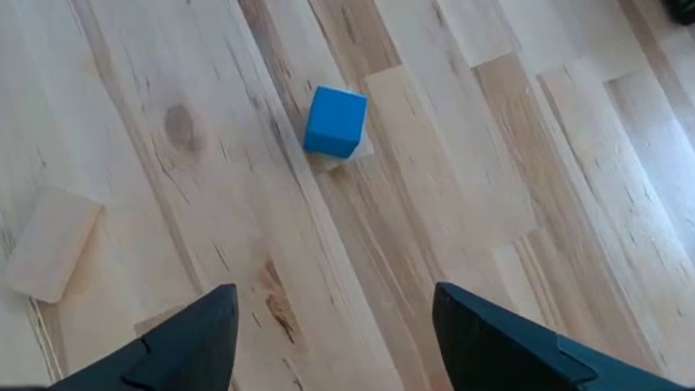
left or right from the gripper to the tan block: left
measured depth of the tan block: 9.0 inches
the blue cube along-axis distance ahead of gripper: 6.0 inches
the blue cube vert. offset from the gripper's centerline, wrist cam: up by 1.1 inches
